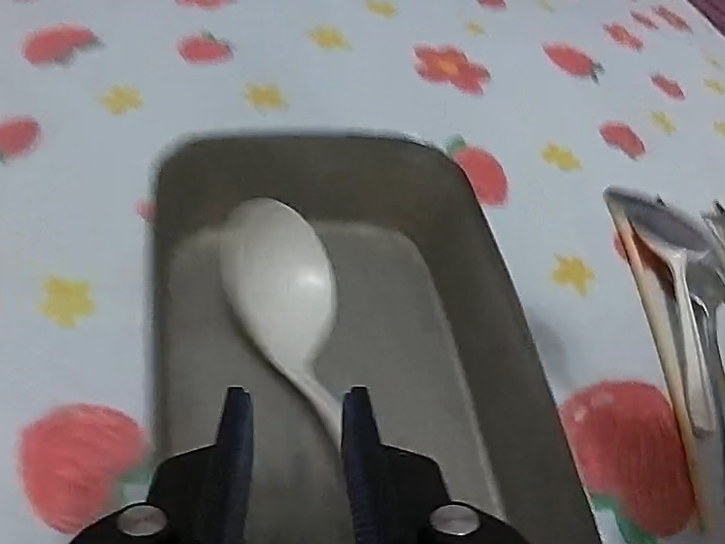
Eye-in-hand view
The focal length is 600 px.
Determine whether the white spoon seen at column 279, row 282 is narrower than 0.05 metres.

yes

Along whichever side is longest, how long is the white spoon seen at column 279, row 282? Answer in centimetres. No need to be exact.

10 centimetres

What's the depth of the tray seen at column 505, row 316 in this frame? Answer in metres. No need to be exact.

0.20 metres

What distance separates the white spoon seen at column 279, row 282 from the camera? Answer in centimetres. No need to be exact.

22 centimetres

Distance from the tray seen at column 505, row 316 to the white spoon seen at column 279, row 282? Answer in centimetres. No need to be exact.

8 centimetres

